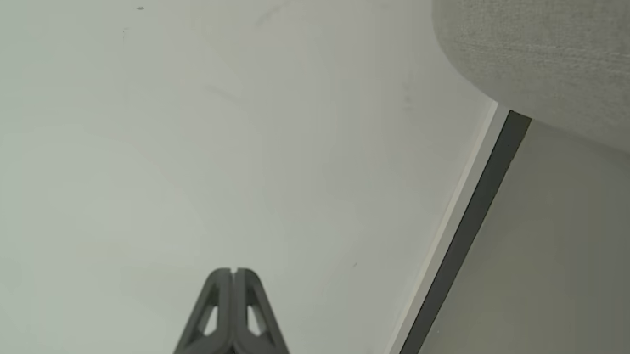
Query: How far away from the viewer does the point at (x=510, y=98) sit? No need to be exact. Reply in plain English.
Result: Roughly 14in from the viewpoint.
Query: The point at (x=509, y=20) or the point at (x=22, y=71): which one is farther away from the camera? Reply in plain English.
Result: The point at (x=22, y=71), by depth.
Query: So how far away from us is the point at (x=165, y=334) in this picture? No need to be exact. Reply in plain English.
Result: About 27in.
